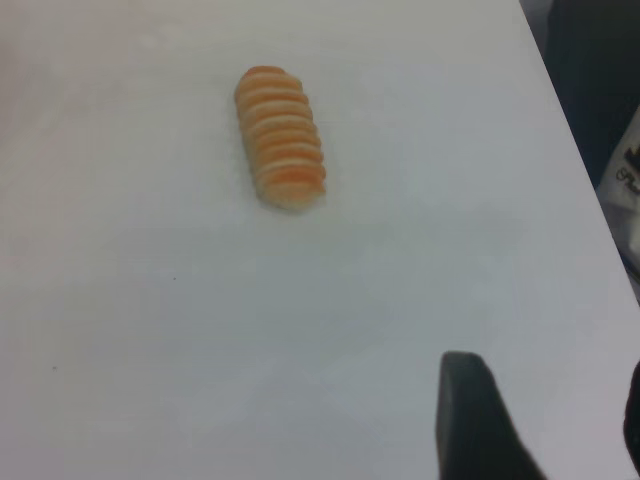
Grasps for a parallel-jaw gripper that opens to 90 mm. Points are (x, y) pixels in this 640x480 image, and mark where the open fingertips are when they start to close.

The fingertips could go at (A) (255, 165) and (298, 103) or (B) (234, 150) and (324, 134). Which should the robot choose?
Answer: B

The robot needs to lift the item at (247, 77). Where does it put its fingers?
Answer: [[232, 150], [327, 135]]

